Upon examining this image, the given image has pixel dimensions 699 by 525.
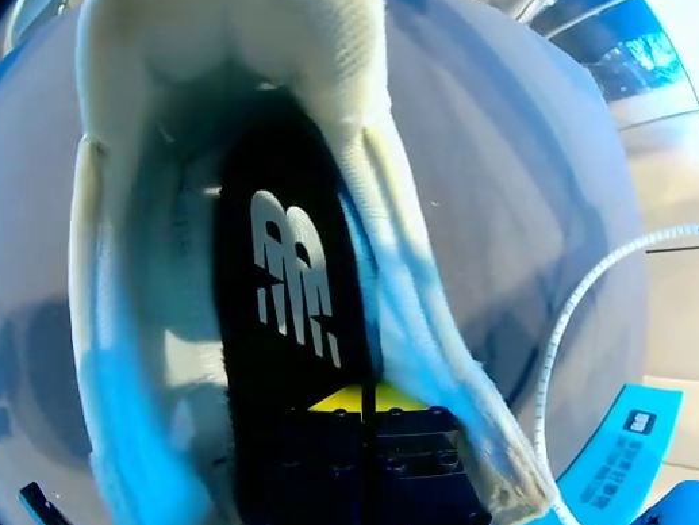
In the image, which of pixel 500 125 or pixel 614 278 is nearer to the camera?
pixel 500 125

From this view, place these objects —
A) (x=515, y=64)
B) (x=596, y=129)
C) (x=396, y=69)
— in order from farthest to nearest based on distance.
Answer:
1. (x=596, y=129)
2. (x=515, y=64)
3. (x=396, y=69)

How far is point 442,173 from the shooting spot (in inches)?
6.65

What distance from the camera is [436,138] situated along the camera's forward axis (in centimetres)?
17.0

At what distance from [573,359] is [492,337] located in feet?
0.49

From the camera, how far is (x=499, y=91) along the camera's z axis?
0.672ft

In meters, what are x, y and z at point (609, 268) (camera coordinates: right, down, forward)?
(0.345, 0.005, 0.265)

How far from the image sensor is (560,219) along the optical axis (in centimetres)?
21.8

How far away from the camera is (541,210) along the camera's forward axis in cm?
20.6

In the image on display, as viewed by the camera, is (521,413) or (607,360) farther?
(607,360)

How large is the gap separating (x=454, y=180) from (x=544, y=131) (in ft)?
0.55

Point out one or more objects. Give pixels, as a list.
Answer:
- padded white collar [230,20]
- black insole [294,279]

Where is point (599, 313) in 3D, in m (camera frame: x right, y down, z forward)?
(0.305, 0.061, 0.247)

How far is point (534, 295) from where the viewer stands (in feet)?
0.64

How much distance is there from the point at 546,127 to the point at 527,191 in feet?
0.36

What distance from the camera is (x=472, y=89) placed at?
0.625ft

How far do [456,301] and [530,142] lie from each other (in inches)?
7.02

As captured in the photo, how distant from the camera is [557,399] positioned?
0.674 feet
